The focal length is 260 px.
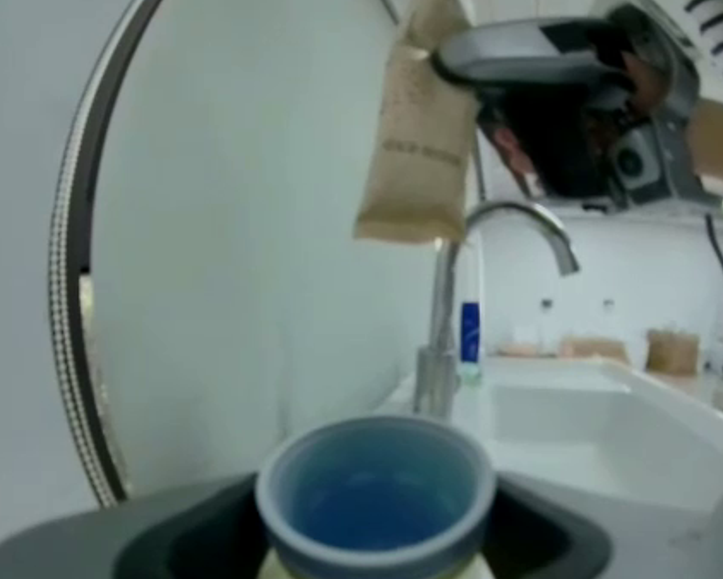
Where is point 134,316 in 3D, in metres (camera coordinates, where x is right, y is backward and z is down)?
(-0.197, -0.185, 0.014)

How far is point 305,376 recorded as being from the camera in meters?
0.386

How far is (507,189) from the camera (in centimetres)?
365.6

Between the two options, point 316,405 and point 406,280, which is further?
point 406,280

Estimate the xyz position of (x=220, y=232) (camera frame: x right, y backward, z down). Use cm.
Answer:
(-16.0, -28.1, -7.0)

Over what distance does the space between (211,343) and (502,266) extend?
15.104 ft

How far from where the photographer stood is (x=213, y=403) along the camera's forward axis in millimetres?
237

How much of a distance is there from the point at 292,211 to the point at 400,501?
40.6cm

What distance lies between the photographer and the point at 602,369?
1.578ft

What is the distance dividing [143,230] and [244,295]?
13.2 cm

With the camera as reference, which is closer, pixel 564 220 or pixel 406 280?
pixel 406 280

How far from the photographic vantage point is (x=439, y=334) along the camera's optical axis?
9.54 inches

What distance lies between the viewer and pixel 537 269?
382.5cm

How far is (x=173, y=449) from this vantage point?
185 millimetres

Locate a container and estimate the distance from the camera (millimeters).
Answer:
[370, 507], 79 millimeters

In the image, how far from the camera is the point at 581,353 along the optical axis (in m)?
1.788

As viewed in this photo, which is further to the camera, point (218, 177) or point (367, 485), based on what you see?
point (218, 177)

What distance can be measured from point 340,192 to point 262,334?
364mm
